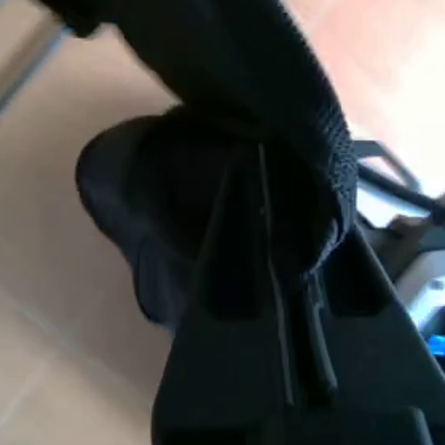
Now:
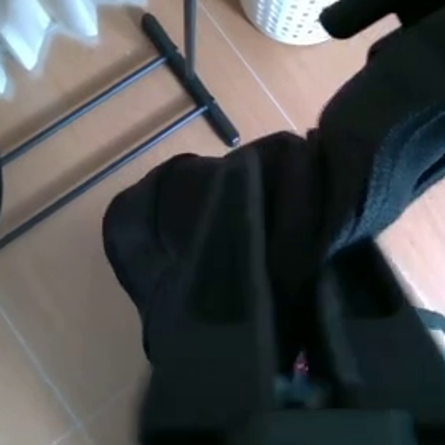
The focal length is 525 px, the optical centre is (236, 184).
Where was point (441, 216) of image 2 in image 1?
[364, 50]
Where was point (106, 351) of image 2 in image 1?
[68, 267]
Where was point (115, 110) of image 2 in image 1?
[1, 24]
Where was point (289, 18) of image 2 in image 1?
out of view
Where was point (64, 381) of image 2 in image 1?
[36, 306]
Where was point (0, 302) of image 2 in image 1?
out of view
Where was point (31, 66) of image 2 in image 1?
out of view
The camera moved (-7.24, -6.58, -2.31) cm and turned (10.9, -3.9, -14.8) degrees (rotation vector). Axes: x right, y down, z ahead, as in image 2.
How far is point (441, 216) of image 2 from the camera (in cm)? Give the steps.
Same point in image 1: (364, 50)
Lens distortion: small
Without the rotation = (364, 50) rotated by (-10.9, 3.9, 14.8) degrees = (416, 191)
Disparity in x = 416 - 441 = -25 px
Pixels from centre = 416 - 236 = 180 px
Depth = (focal length * move right - pixels from centre * move ahead) / disparity = (525 * (-7.24) - 180 * (-2.31)) / (-25) = (-3801 - (-415.8)) / (-25) = -3385.2 / (-25) = 135.4 cm
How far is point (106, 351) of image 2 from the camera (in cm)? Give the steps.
Same point in image 1: (68, 267)
Lens distortion: small
Without the rotation = (68, 267) rotated by (-10.9, 3.9, 14.8) degrees = (72, 327)
Disparity in x = 72 - 106 = -34 px
Pixels from centre = 72 - 236 = -164 px
Depth = (focal length * move right - pixels from centre * move ahead) / disparity = (525 * (-7.24) - (-164) * (-2.31)) / (-34) = (-3801 - 378.84) / (-34) = -4179.84 / (-34) = 122.9 cm
